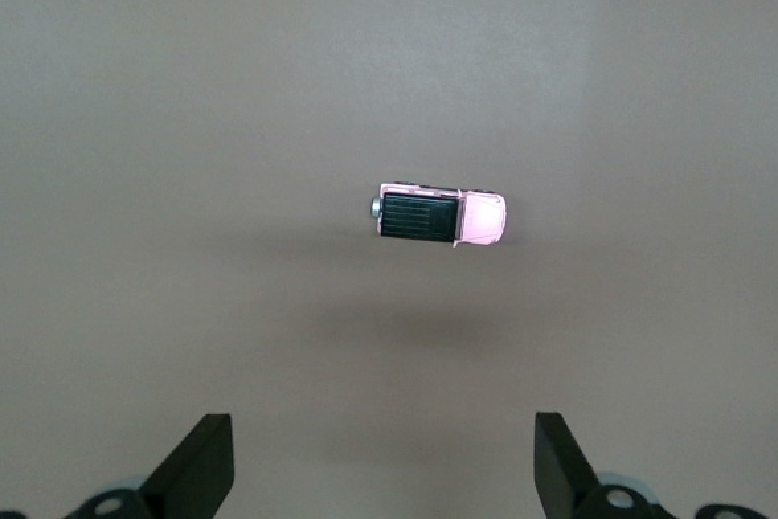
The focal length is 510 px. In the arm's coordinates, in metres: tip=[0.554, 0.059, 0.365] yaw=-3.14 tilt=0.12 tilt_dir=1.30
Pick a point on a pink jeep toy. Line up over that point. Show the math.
Pink jeep toy: at (439, 217)
Where the gripper would land: (417, 224)
Offset right in the image: about 0.021 m
Offset up in the image: about 0.006 m
Image right, in the arm's axes = (cos(yaw), sin(yaw)) = (cos(-3.14), sin(-3.14)) = (-1.000, -0.002)
Image up, in the arm's axes = (-sin(yaw), cos(yaw)) = (0.002, -1.000)
Move = offset right * image right + offset up * image up = 0.021 * (-1.000, -0.002) + 0.006 * (0.002, -1.000) = (-0.021, -0.006) m
Goal = tip + move = (0.554, 0.059) + (-0.021, -0.006) = (0.533, 0.053) m
Distance to move = sqrt((-0.021)^2 + (-0.006)^2) = 0.022 m
Lined up to begin with (within 0.02 m)? 0.022 >= 0.02, so no
